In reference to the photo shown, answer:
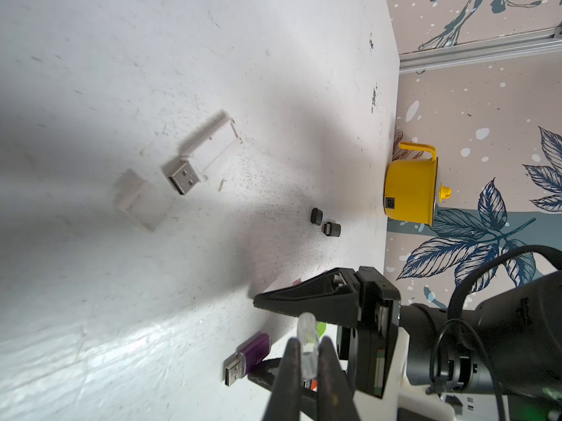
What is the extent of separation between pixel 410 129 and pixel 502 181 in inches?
11.19

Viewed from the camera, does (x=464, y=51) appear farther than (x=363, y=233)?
Yes

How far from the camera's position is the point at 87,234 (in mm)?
111

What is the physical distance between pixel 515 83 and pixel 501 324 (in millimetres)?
790

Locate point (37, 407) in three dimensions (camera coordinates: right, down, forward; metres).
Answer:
(-0.087, 0.067, 0.104)

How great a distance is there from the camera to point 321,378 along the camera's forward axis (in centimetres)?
7.4

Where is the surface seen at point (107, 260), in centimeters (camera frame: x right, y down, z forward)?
(-7.3, 2.0, 11.8)

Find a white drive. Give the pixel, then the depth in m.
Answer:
(202, 155), 0.144 m

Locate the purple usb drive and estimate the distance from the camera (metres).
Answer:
[251,352], 0.203 metres

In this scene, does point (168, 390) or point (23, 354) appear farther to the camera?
point (168, 390)

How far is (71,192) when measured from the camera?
105 millimetres

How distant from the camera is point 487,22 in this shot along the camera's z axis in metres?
0.58

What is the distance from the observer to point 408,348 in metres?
0.17

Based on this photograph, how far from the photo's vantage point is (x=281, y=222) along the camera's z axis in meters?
0.23

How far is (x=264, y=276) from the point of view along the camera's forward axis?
0.22m

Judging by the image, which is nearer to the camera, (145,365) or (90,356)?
(90,356)

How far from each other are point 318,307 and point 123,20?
178 millimetres

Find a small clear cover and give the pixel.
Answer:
(308,332)

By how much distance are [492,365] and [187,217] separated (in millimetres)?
205

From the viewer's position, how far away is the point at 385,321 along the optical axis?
16.7cm
